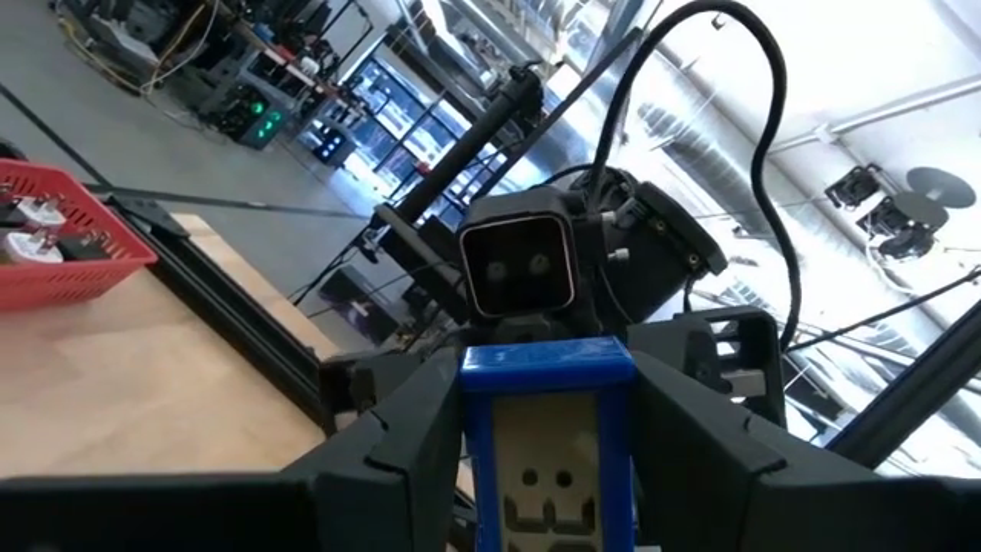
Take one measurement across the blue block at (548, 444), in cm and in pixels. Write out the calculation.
True size: about 3.0 cm
Edges: (468, 444), (627, 444)
Size in the image = 627 - 468 = 159 px
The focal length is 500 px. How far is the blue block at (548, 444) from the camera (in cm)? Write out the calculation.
Depth = focal length * true size / size in the image = 500 * 3.0 / 159 = 9.4 cm
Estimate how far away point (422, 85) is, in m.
4.863
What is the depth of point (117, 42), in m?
3.650
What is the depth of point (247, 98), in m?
4.542
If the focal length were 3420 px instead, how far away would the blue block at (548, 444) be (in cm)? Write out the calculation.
Depth = focal length * true size / size in the image = 3420 * 3.0 / 159 = 64.5 cm
